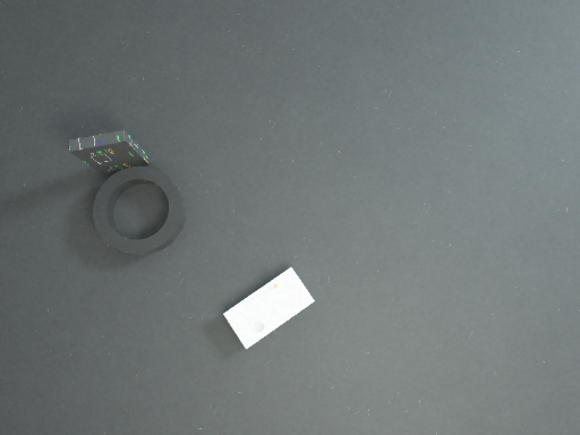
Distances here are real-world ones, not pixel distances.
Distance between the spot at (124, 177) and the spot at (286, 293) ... 24.6 cm
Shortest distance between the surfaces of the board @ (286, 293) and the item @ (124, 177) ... 11.0 cm
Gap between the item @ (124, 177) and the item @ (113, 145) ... 0.7 cm
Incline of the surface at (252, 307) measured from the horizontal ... 0°
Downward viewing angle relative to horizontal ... 80°
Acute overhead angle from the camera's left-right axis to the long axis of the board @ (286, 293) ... 34°
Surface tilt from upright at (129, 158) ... 0°
